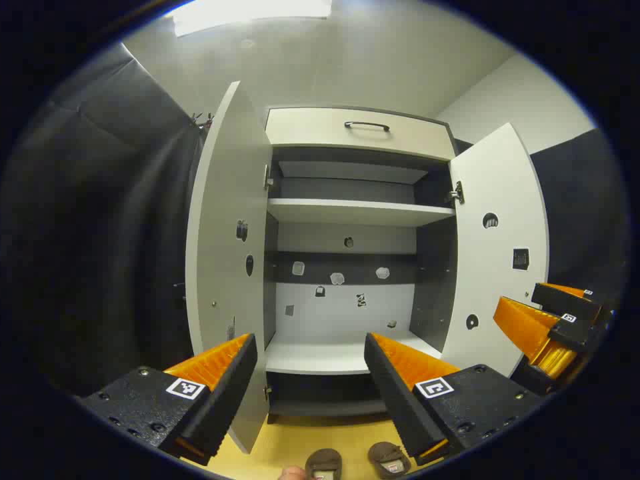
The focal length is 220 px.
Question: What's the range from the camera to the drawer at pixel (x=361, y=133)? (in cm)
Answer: roughly 47.4 centimetres

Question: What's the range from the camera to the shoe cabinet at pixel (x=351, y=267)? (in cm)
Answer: roughly 62.8 centimetres

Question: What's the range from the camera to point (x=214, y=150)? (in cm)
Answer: roughly 21.1 centimetres

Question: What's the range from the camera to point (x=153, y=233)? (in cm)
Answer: roughly 54.4 centimetres

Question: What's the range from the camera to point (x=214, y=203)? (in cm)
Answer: roughly 23.2 centimetres

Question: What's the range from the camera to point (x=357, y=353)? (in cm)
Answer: roughly 49.2 centimetres

